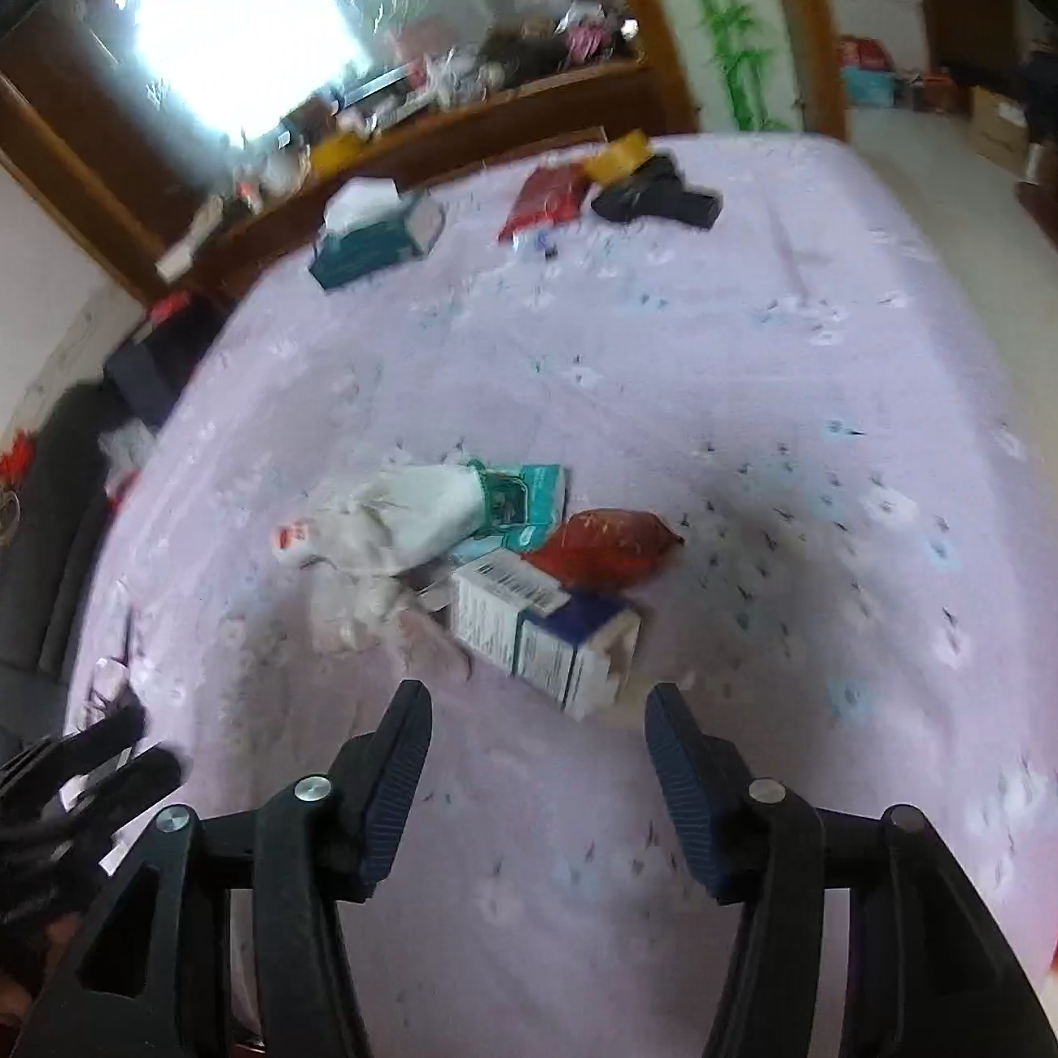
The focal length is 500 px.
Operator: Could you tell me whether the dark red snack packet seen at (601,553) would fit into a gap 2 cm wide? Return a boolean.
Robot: false
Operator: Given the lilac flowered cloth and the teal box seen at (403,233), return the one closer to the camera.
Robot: the lilac flowered cloth
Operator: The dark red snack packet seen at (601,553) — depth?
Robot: 18.9 cm
